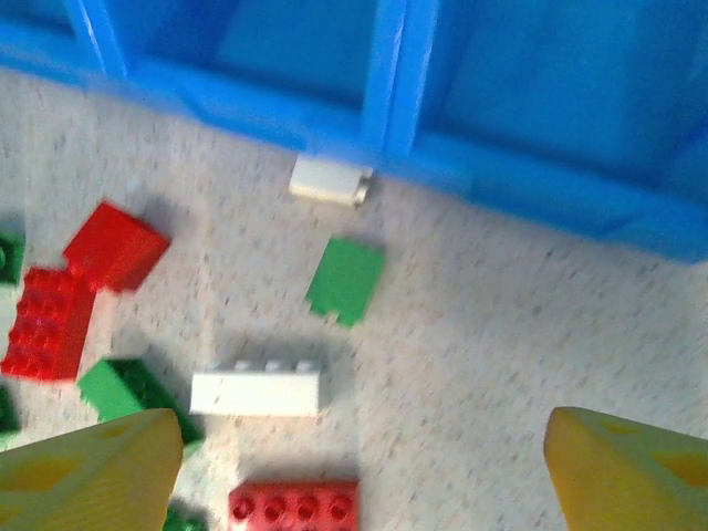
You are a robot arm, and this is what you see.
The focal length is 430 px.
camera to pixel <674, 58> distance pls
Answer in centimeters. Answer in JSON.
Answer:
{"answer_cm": 24.5}
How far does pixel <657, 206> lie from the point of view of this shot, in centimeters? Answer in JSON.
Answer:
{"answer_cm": 18.0}
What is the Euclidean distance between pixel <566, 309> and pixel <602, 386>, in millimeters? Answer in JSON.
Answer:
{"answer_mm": 42}
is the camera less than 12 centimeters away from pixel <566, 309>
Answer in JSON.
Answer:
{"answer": false}
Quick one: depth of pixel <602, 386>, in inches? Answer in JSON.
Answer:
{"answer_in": 8.6}
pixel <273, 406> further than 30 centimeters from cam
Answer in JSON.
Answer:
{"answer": false}
